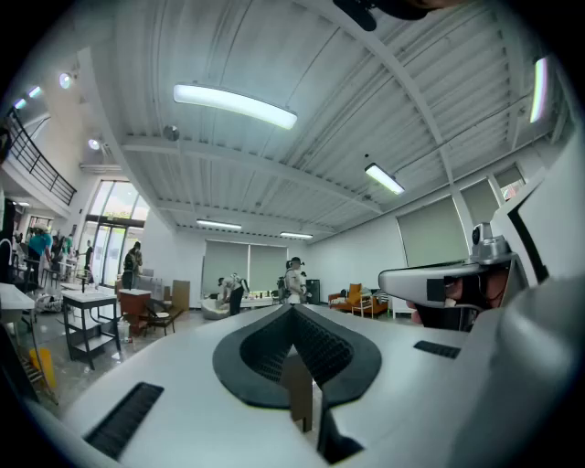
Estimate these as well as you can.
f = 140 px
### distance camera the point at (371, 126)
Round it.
1.36 m

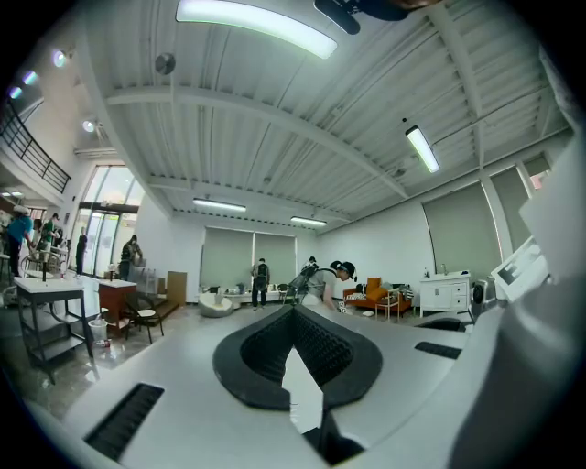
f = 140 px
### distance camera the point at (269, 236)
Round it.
5.33 m

